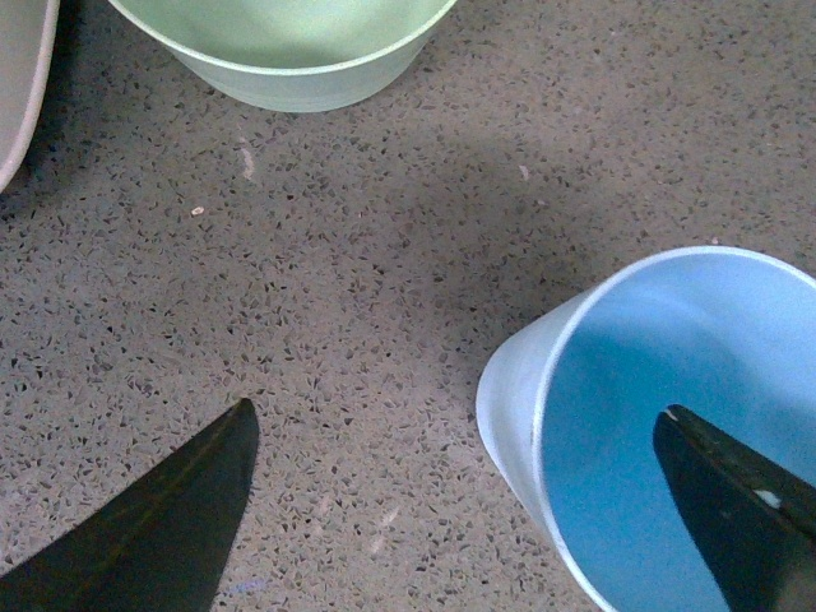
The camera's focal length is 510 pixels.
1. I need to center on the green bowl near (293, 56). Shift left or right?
Left
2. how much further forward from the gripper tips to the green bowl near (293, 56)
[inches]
About 5.1 inches
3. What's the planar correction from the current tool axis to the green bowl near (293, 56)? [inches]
Left: 2.0 inches, up: 2.3 inches
